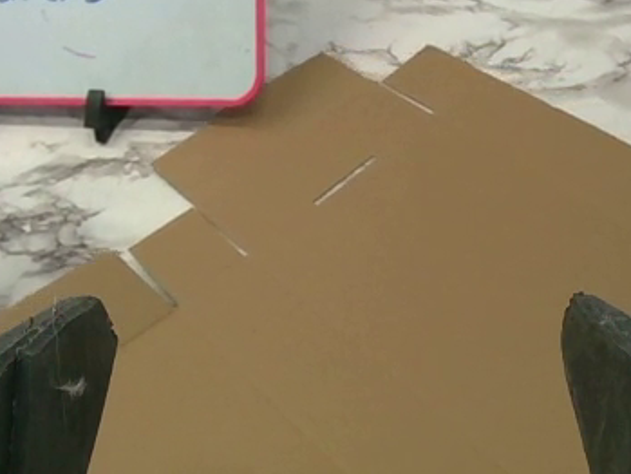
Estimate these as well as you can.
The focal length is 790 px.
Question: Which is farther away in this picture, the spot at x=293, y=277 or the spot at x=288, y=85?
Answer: My answer is the spot at x=288, y=85.

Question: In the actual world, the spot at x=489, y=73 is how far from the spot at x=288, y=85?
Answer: Roughly 16.3 cm in a straight line.

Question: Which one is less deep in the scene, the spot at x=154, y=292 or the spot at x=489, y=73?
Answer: The spot at x=154, y=292 is closer to the camera.

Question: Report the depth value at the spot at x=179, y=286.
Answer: It's about 52.7 cm away.

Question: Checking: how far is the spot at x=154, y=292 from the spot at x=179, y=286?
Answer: They're about 1.7 cm apart.

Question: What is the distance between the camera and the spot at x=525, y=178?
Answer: The camera is 53.7 cm from the spot at x=525, y=178.

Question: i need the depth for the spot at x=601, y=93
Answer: It's roughly 57.9 cm from the lens.

